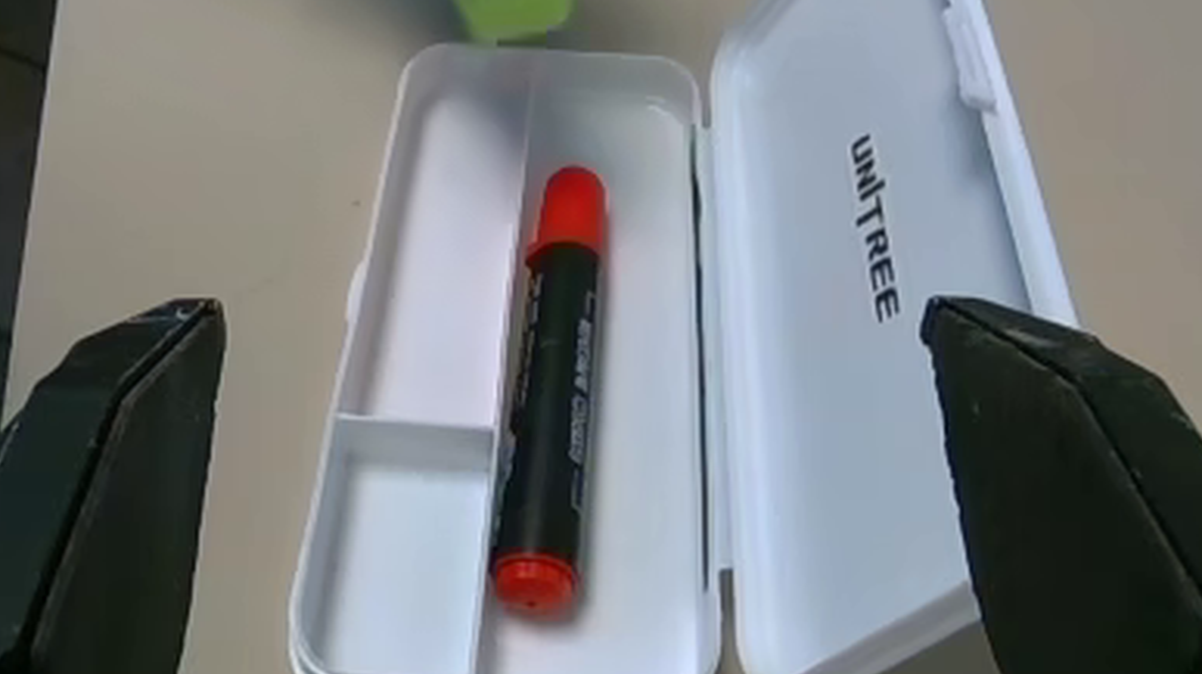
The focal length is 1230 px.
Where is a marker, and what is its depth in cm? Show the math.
Location: (541, 504)
Edges: (513, 388), (594, 394)
Apparent size = sqrt((594 - 513)^2 + (394 - 388)^2) = 81 px
Physical size ≈ 1.8 cm
Distance from the camera = focal length * physical size / apparent size = 1230 * 1.8 / 81 = 27.3 cm
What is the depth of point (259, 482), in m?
0.276
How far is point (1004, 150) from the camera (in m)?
0.214
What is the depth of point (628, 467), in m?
0.275
